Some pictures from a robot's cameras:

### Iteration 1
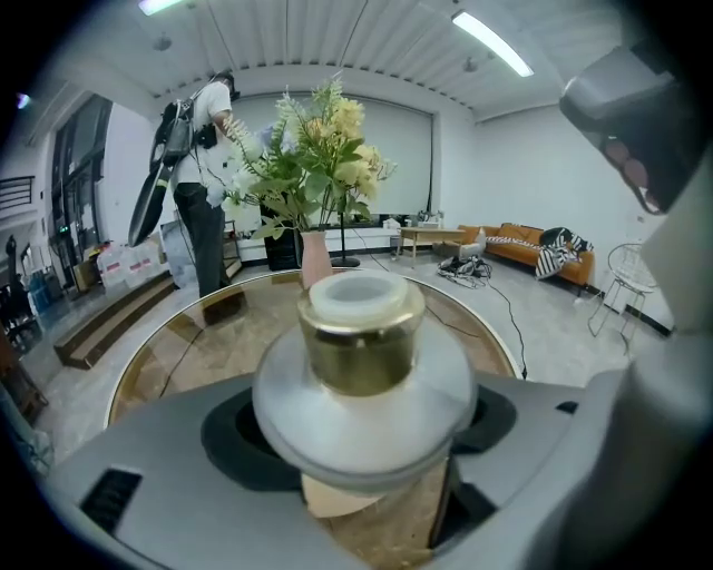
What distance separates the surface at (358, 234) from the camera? About 246 centimeters.
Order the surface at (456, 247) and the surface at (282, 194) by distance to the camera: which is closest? Closer: the surface at (282, 194)
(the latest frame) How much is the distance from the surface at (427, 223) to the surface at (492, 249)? I get 120 centimeters.
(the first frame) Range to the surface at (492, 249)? Estimated at 220 centimeters.

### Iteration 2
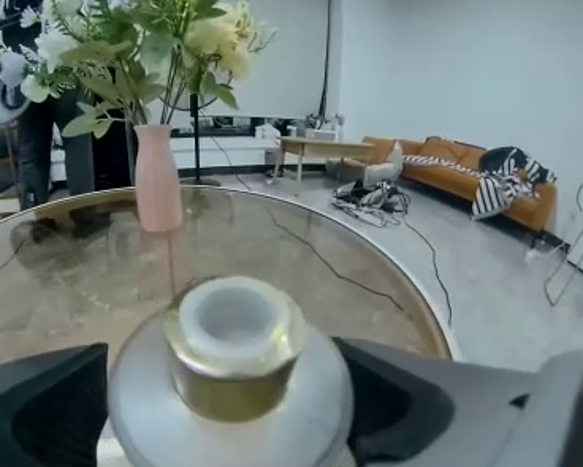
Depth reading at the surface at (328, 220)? It's roughly 39 centimeters from the lens.
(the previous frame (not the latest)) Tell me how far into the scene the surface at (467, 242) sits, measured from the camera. Roughly 228 centimeters from the viewpoint.
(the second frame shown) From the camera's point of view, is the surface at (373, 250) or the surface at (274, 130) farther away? The surface at (274, 130) is the farther one.
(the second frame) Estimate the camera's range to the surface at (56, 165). The depth is 142 centimeters.
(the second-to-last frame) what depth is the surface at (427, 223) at 210 centimeters.
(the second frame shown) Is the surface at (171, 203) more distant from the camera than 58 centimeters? no
